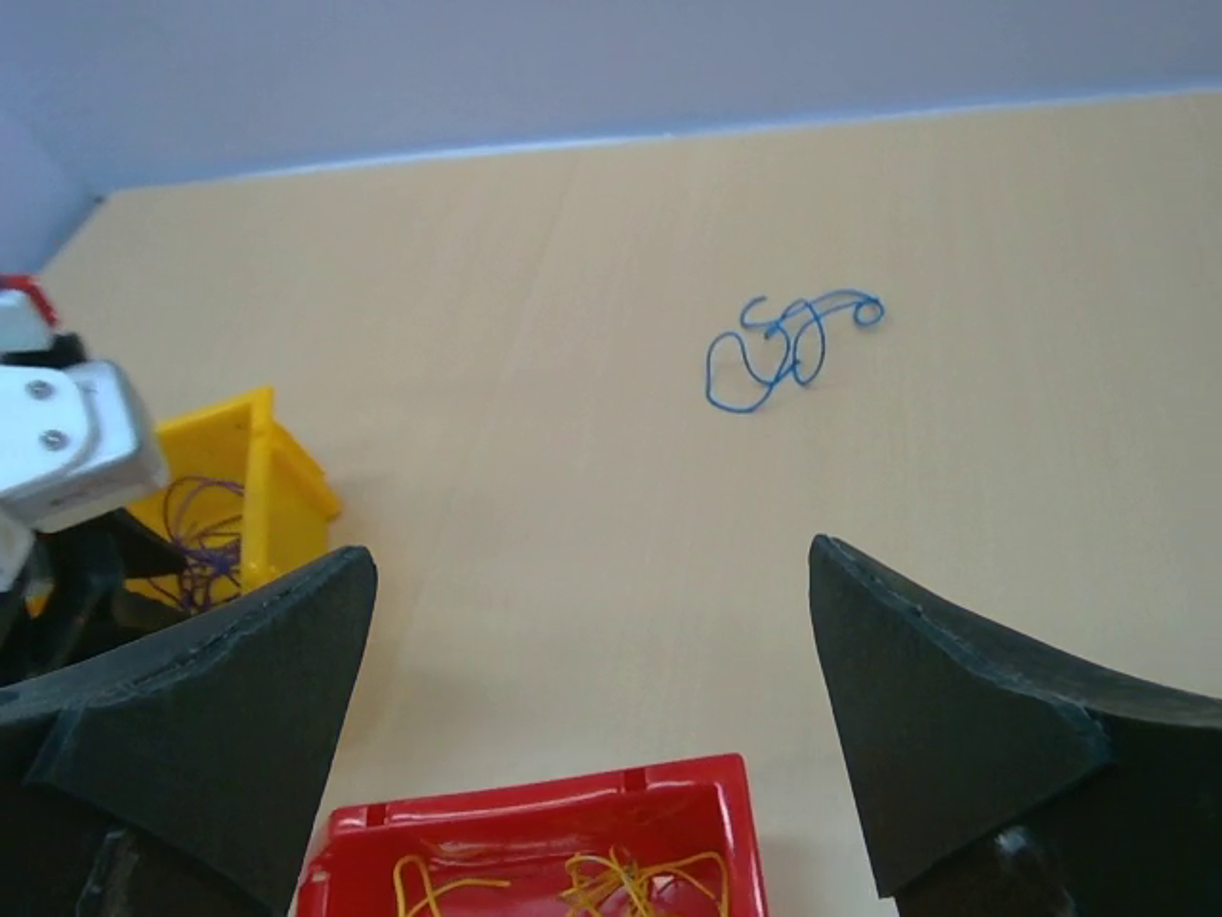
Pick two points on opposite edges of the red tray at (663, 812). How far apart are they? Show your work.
Actual size ≈ 14.4 cm
Edge pixels: (323, 835), (755, 835)
Size in the image = 755 - 323 = 432 px
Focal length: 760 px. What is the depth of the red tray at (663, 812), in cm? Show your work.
Distance from the camera = focal length · actual size / size in the image = 760 · 14.4 / 432 = 25.3 cm
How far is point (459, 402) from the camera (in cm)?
46.4
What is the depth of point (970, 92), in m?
0.518
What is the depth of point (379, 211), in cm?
61.1
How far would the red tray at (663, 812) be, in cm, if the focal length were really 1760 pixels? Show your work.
Distance from the camera = focal length · actual size / size in the image = 1760 · 14.4 / 432 = 58.7 cm
